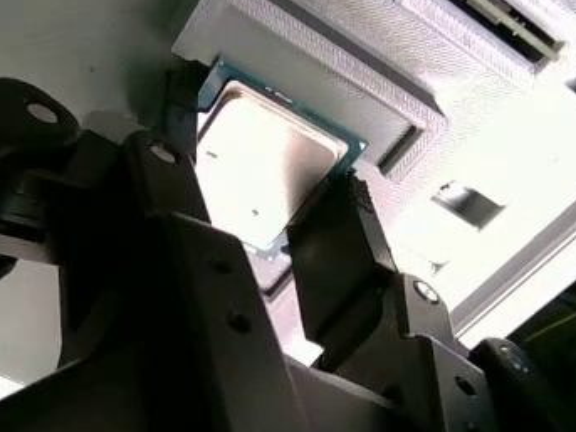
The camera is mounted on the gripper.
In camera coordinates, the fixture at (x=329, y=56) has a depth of 5 inches.
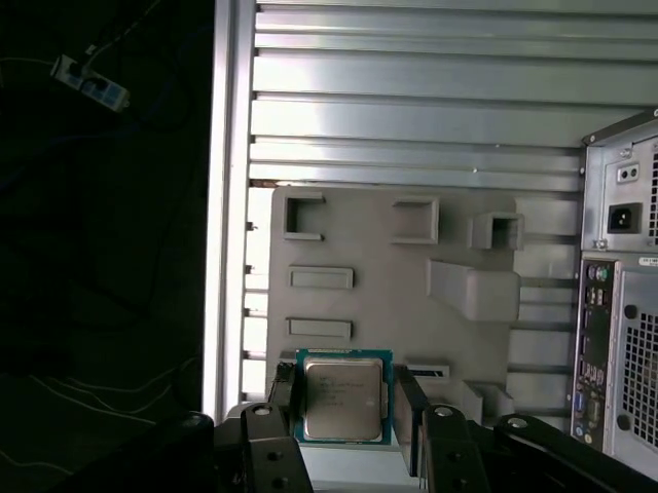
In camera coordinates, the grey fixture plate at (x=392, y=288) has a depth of 14 inches.
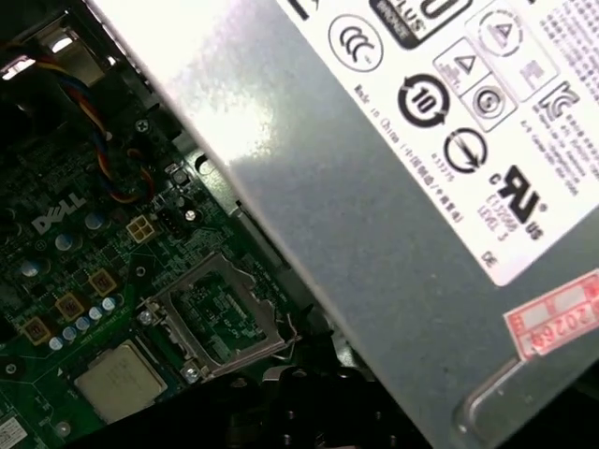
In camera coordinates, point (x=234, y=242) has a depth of 7 inches.
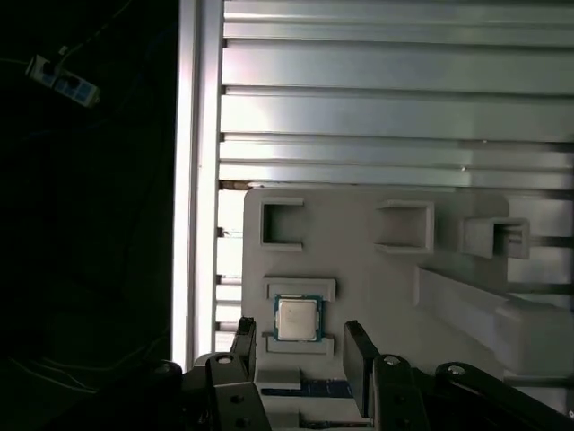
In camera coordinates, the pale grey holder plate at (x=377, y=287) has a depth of 11 inches.
